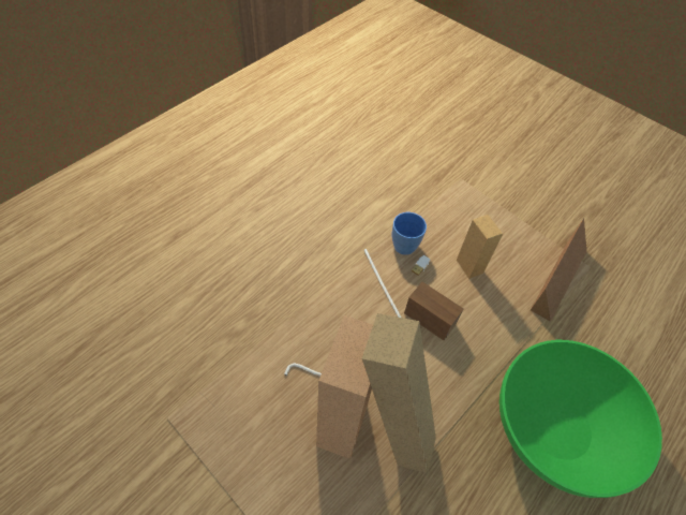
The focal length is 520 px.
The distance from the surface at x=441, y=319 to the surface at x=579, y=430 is 21.1 cm.
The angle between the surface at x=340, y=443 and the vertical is 0 deg.
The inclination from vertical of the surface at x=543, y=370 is 49 deg.
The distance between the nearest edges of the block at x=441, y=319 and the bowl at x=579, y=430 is 8.4 cm.
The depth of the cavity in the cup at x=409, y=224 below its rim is 4.4 cm.
